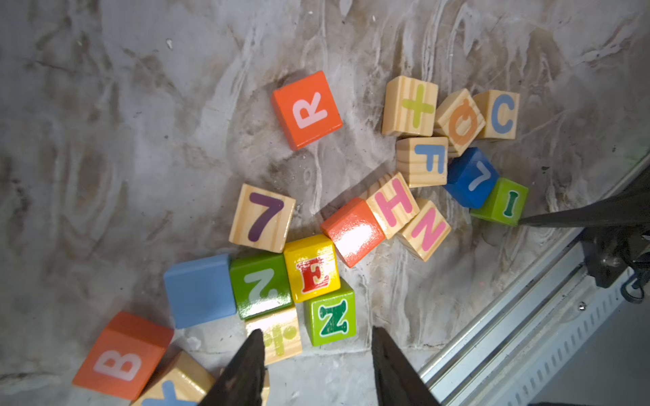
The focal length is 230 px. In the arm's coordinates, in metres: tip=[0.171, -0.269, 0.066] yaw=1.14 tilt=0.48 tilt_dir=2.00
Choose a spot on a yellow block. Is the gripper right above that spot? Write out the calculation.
Yellow block: at (310, 254)
Spot straight below the gripper: (301, 298)
Offset right in the picture ≈ 0.006 m
Offset up in the picture ≈ 0.024 m
Picture right, in the arm's axes = (cos(yaw), sin(yaw)) = (cos(1.14), sin(1.14)) = (0.418, 0.909)
Picture up, in the arm's axes = (-sin(yaw), cos(yaw)) = (-0.909, 0.418)
Move = offset right × picture right + offset up × picture up = 0.006 × (0.418, 0.909) + 0.024 × (-0.909, 0.418) = (-0.019, 0.015) m
New position = tip + move = (0.171, -0.269) + (-0.019, 0.015) = (0.152, -0.254) m
Distance to move = √((-0.019)² + 0.015²) = 0.024 m
Lined up (within 0.02 m)? 0.024 ≥ 0.02, so no
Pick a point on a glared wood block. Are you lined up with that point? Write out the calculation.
Glared wood block: at (411, 95)
Spot straight below the gripper: (301, 298)
Offset right in the picture ≈ 0.070 m
Offset up in the picture ≈ 0.110 m
Picture right, in the arm's axes = (cos(yaw), sin(yaw)) = (cos(1.14), sin(1.14)) = (0.418, 0.909)
Picture up, in the arm's axes = (-sin(yaw), cos(yaw)) = (-0.909, 0.418)
Move = offset right × picture right + offset up × picture up = 0.070 × (0.418, 0.909) + 0.110 × (-0.909, 0.418) = (-0.071, 0.110) m
New position = tip + move = (0.171, -0.269) + (-0.071, 0.110) = (0.100, -0.159) m
Distance to move = √((-0.071)² + 0.110²) = 0.131 m
Lined up (within 0.02 m)? 0.131 ≥ 0.02, so no
